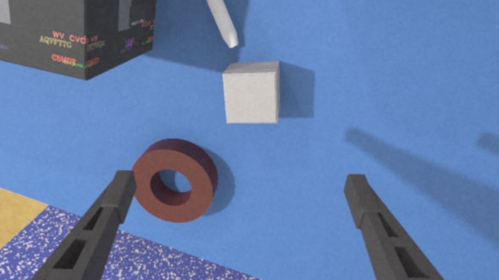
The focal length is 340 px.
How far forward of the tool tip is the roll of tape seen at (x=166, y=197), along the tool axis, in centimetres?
9.7
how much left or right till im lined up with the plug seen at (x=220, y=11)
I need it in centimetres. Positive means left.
+1.3
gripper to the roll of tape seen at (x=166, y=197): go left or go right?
left
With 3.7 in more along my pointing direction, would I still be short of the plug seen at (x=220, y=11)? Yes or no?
yes
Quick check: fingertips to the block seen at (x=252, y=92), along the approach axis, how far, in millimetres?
85
